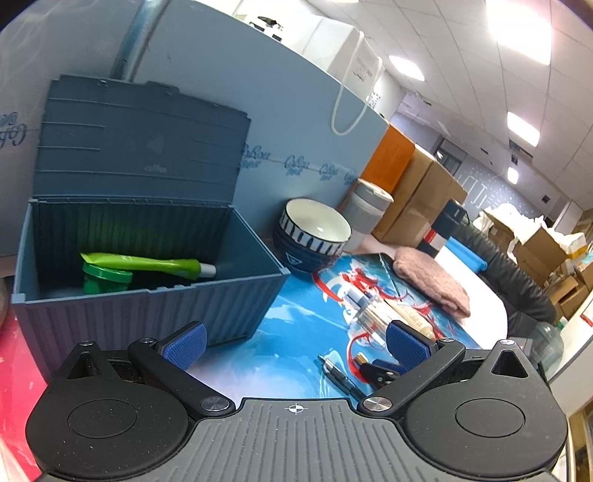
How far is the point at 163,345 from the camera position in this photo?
0.311ft

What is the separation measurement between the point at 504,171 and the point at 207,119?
646.0cm

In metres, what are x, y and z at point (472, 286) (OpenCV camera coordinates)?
(0.681, 0.118, 0.922)

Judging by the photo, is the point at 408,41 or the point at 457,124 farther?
the point at 457,124

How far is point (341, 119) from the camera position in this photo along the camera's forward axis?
0.366 meters

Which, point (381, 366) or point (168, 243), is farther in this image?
point (381, 366)

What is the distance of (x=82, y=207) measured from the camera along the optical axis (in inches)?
6.66

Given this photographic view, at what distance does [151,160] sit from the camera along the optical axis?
20.0 cm

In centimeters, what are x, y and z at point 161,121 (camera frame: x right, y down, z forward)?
(-11.3, -11.2, 19.1)

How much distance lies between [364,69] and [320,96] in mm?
123

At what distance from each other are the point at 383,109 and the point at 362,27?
2.325 meters

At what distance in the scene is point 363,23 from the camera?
285.0cm

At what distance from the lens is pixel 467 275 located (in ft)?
3.314

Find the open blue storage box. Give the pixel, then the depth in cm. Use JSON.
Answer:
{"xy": [148, 304], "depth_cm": 15.1}

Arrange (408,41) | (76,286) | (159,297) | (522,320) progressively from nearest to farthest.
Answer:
(159,297) < (76,286) < (522,320) < (408,41)

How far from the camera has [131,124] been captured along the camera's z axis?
17.4 cm

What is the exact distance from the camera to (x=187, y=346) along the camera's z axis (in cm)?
11.1

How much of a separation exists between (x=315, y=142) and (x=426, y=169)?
398 millimetres
